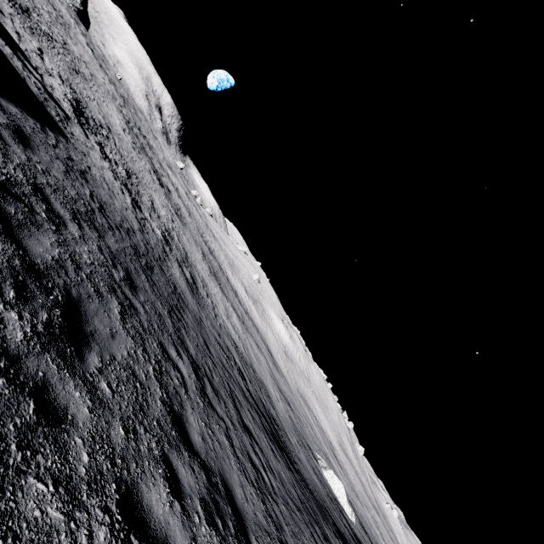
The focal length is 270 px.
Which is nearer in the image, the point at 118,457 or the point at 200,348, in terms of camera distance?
the point at 118,457

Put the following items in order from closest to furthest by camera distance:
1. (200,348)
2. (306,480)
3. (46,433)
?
(46,433) → (200,348) → (306,480)

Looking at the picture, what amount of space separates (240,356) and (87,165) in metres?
17.0

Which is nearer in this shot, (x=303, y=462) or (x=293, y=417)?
(x=303, y=462)

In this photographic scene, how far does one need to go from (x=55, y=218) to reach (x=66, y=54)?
3306cm

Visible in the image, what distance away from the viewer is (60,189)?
6801mm

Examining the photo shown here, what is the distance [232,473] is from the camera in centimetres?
562

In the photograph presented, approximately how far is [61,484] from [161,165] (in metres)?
65.5

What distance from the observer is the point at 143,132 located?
63.9 meters

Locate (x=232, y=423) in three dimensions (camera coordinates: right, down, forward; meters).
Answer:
(-1.18, 4.53, 8.12)

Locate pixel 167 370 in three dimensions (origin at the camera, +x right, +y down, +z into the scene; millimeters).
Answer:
(-2249, 2121, 5875)

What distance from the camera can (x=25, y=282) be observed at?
324 centimetres

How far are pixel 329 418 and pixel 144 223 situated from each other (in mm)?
76311

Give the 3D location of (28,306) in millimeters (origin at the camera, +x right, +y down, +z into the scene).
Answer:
(-2714, 384, 3031)

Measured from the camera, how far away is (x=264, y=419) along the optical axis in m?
15.0

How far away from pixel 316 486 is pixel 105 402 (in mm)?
20266

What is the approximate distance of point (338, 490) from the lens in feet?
90.6

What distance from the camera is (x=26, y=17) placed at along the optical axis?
64.6 feet

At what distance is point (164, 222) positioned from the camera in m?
25.3

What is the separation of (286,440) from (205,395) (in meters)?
14.0

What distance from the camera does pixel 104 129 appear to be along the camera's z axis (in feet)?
76.0

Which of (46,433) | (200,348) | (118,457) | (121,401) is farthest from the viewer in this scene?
(200,348)

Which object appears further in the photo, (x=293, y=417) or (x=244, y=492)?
(x=293, y=417)
